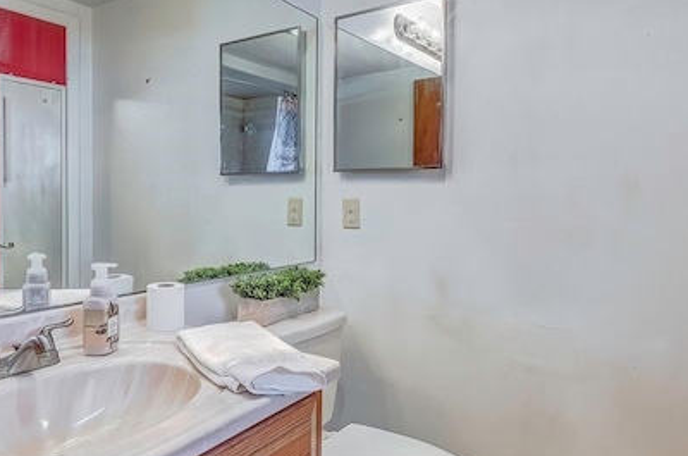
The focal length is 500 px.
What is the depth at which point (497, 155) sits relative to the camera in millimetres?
1510

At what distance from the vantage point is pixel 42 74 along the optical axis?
1008 mm

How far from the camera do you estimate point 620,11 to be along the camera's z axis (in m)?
1.35

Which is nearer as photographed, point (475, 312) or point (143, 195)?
point (143, 195)

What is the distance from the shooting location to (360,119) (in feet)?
5.56

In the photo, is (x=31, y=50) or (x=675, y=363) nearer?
(x=31, y=50)

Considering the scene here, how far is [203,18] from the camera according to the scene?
4.64ft

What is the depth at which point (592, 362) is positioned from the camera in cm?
143

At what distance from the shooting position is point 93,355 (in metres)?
0.95

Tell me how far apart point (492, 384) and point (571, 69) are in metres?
0.92

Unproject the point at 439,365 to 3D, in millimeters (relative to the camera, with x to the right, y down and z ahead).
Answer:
(290, 431, 1634)

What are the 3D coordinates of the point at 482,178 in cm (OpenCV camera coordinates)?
(40, -15, 153)

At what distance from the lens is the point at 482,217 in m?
1.54

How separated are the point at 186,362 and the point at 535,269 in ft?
3.29

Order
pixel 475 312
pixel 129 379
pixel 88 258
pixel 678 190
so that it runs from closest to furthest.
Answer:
pixel 129 379
pixel 88 258
pixel 678 190
pixel 475 312

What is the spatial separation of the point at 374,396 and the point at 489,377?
15.7 inches

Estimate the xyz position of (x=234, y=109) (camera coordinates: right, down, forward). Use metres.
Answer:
(-0.36, -0.39, 1.57)

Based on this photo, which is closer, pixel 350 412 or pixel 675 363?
pixel 675 363

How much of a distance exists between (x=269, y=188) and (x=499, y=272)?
0.78 meters

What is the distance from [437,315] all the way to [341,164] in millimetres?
593

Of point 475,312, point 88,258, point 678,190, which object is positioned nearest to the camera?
point 88,258

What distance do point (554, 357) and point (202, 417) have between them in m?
1.09

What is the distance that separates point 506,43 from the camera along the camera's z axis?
58.5 inches
